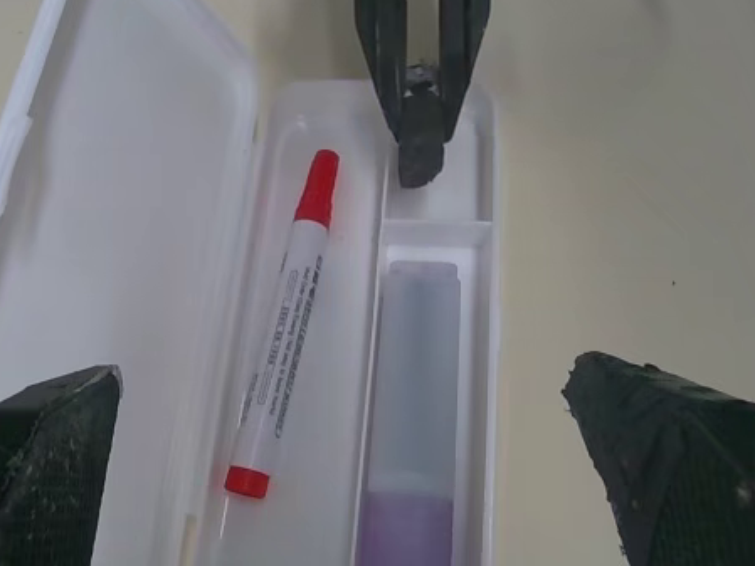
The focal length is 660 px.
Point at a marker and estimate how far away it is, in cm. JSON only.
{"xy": [266, 403], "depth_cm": 21.3}
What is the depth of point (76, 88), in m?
0.17
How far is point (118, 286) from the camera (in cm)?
19.2
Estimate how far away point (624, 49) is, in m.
0.25
